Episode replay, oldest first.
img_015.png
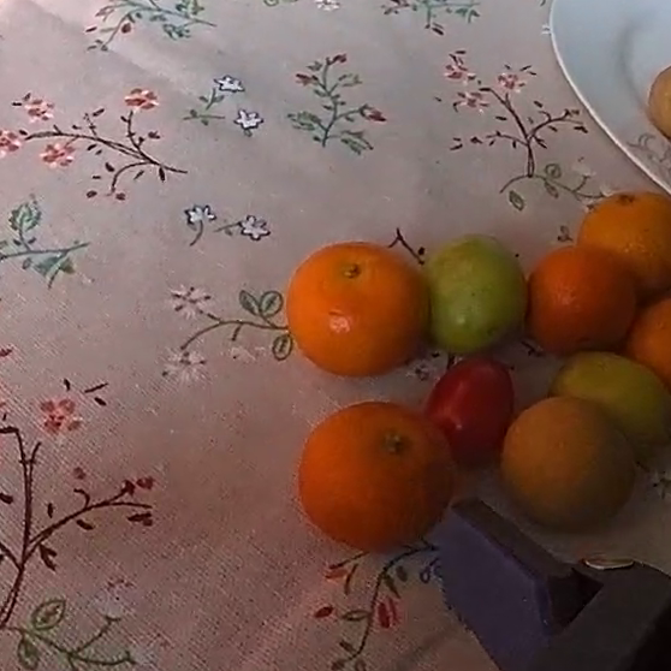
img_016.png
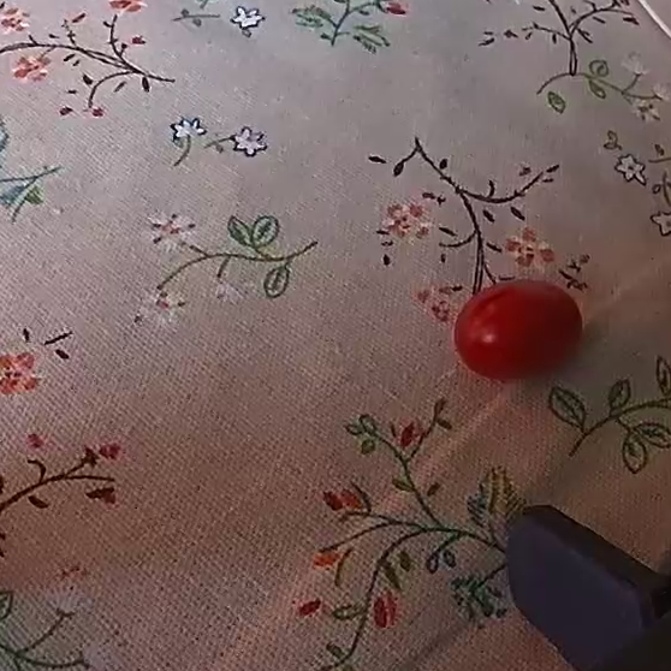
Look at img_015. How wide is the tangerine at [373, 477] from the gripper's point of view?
3.2 cm
